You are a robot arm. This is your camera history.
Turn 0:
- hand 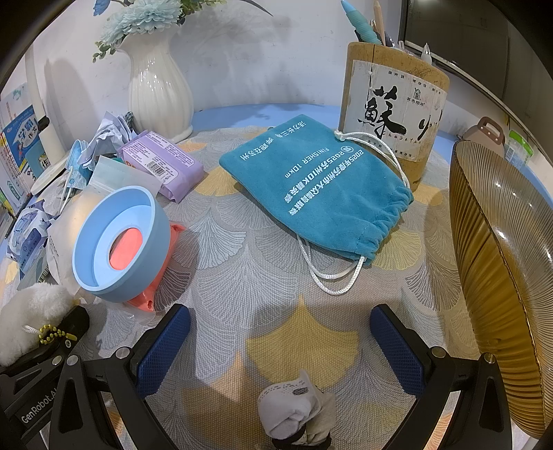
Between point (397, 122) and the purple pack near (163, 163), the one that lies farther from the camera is the purple pack near (163, 163).
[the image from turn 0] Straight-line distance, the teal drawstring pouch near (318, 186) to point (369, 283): 7.2 cm.
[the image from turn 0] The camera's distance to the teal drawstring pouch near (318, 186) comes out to 14.0 cm.
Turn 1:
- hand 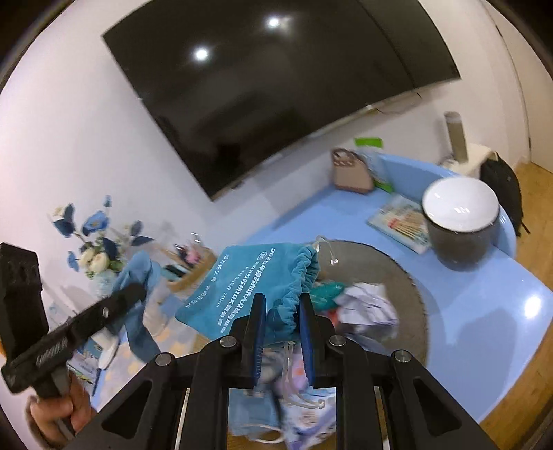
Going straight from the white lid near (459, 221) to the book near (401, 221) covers 15.7 cm.
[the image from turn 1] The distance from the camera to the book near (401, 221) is 32.1 cm.
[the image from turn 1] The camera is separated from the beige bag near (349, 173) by 45.1 cm.
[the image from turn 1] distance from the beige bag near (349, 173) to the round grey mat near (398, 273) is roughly 33.7 cm
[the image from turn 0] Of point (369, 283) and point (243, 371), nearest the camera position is point (243, 371).
